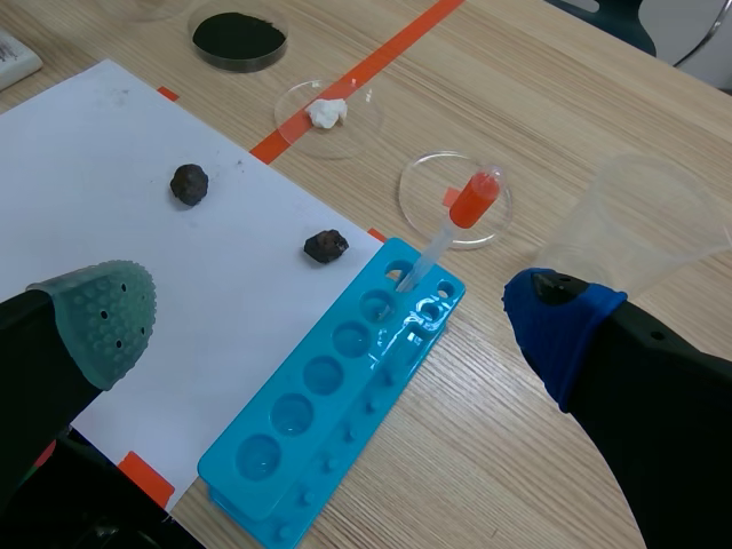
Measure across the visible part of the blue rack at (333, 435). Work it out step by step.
Real span: about 14.4 cm
Edges: (235, 521), (411, 269)
Span in pixels = sqrt((411 - 235)^2 + (521 - 269)^2) = 307 px
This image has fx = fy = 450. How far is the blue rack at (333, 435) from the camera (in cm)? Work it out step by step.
Distance = focal length * real span / span in pixels = 450 * 14.4 / 307 = 21.1 cm
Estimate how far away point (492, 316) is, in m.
0.316
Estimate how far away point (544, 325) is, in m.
0.100
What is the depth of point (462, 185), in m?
0.365
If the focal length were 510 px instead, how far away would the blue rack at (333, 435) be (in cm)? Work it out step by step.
Distance = focal length * real span / span in pixels = 510 * 14.4 / 307 = 23.9 cm
